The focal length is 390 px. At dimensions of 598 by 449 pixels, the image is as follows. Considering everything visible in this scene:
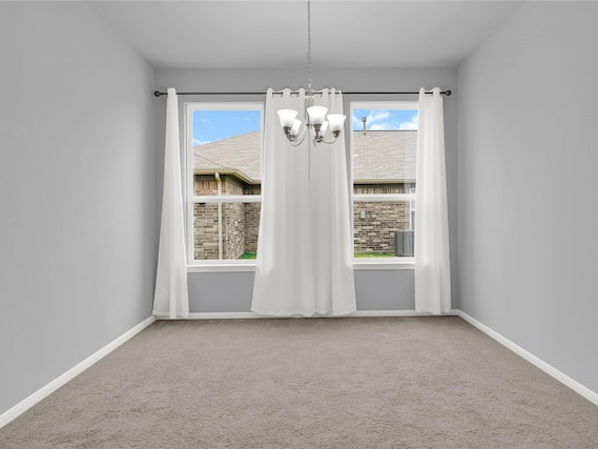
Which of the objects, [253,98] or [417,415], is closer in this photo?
[417,415]

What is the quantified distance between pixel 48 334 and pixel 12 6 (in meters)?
1.92

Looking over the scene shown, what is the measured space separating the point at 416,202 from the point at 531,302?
157 centimetres

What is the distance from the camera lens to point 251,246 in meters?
4.36

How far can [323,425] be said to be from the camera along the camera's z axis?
6.68 ft

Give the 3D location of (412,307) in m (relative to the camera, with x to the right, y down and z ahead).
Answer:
(1.25, 0.91, 4.24)

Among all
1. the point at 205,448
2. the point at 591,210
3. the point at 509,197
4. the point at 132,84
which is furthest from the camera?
the point at 132,84

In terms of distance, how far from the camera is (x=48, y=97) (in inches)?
99.4

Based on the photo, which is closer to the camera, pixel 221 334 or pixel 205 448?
pixel 205 448

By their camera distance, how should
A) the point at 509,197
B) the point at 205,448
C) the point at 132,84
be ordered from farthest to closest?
the point at 132,84
the point at 509,197
the point at 205,448

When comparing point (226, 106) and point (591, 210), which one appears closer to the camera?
point (591, 210)

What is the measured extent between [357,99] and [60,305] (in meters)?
3.31

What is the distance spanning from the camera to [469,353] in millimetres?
3044

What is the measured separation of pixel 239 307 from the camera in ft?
14.0

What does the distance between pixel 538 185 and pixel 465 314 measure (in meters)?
1.80

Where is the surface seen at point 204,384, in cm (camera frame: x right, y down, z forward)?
(-62, 105, 259)

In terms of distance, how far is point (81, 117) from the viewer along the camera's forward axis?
2882mm

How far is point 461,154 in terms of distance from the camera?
13.4ft

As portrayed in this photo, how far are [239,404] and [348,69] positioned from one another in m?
3.45

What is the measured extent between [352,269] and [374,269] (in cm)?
31

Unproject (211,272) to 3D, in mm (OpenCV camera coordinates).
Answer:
(-940, 523, 4264)

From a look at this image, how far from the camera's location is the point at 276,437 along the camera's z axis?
1933mm

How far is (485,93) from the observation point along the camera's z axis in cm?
357
